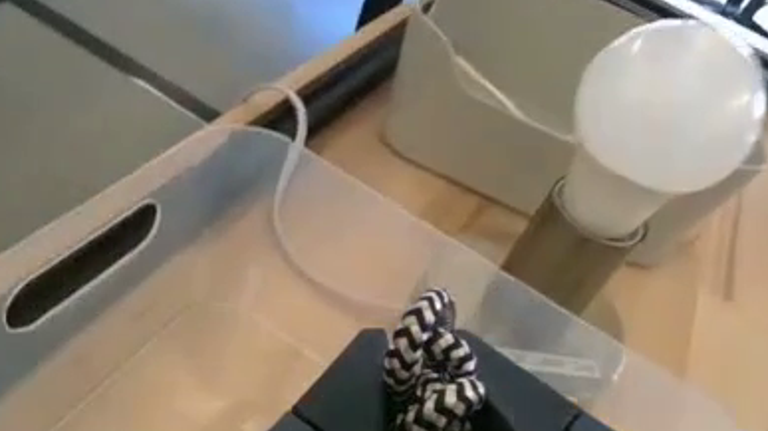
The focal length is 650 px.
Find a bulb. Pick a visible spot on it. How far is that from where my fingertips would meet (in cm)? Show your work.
Where the fingertips would meet: at (419, 365), depth: about 11.0 cm
Bulb: at (669, 96), depth: about 19.5 cm
Ahead = object depth - fingertip depth = 19.5 - 11.0 = 8.5 cm
Right of the fingertips: about 8.5 cm
Down from the fingertips: about -6.7 cm
Total distance = sqrt(ahead^2 + right^2 + down^2) = sqrt(8.5^2 + 8.5^2 + (-6.7)^2) = 13.8 cm
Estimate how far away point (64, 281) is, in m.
0.202
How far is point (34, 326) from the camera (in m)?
0.196
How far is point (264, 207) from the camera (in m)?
0.305
